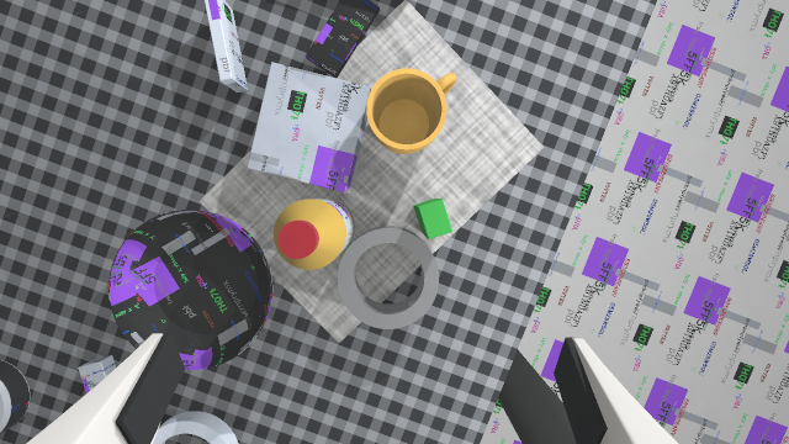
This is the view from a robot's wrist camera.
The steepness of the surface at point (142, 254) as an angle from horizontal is 48°.
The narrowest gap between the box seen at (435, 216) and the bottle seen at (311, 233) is 70 mm.
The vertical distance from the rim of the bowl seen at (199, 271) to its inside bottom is 41 mm.
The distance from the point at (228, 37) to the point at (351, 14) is 134 mm.
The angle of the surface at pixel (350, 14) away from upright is 90°.
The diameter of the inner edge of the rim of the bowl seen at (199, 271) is 168 mm.
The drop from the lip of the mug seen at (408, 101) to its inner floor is 87 mm.
